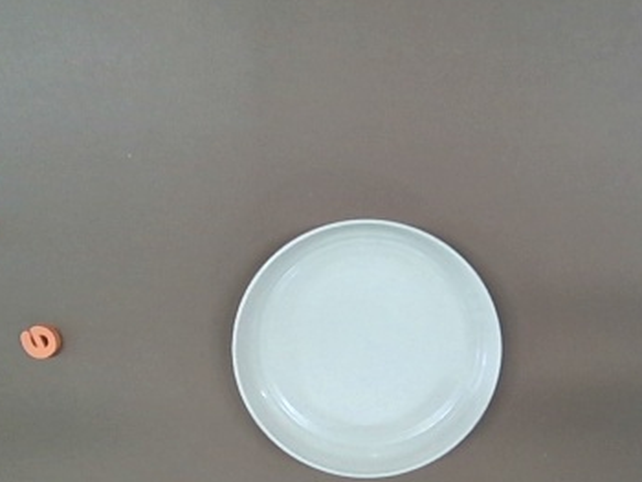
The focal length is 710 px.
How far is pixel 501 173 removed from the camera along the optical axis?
51.7 cm

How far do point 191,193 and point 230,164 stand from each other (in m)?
0.036

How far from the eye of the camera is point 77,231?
0.546 metres

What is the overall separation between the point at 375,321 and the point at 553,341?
0.138 metres

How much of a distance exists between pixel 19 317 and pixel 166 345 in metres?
0.112

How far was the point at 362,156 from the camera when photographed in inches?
20.61

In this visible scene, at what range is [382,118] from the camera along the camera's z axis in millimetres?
519

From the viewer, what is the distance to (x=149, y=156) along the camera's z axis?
53.5 centimetres

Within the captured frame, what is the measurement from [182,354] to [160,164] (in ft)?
0.475

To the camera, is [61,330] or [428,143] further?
[61,330]

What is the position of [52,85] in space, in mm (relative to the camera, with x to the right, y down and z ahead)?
(-189, -109, 533)

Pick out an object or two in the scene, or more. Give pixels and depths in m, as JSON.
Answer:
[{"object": "beige plate", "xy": [369, 350], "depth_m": 0.538}]

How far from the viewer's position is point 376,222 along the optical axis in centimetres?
50.5

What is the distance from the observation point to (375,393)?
0.543 meters

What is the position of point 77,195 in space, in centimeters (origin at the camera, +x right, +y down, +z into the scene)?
(-17.6, -3.2, 54.2)

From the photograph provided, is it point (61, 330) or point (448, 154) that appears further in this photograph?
point (61, 330)

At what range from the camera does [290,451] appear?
533 millimetres

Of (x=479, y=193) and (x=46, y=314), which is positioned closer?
(x=479, y=193)
